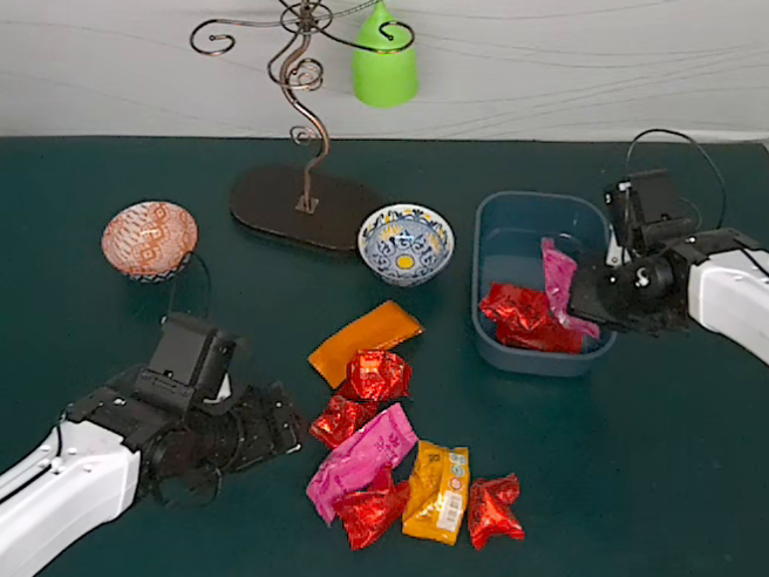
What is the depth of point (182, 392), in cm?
68.1
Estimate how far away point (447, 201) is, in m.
1.11
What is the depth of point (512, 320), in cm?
100.2
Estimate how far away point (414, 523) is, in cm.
87.4
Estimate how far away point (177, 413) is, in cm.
67.4
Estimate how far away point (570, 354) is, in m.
1.01
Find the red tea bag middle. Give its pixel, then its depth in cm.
(341, 414), 94.1 cm
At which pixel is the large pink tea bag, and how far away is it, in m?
(382, 443), 0.907 m
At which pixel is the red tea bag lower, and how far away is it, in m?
(373, 511), 0.867 m
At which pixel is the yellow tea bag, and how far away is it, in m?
(437, 490), 0.879 m
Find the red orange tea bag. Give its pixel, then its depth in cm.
(375, 373), 96.8 cm
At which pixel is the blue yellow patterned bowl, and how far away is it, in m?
(405, 243), 1.120 m
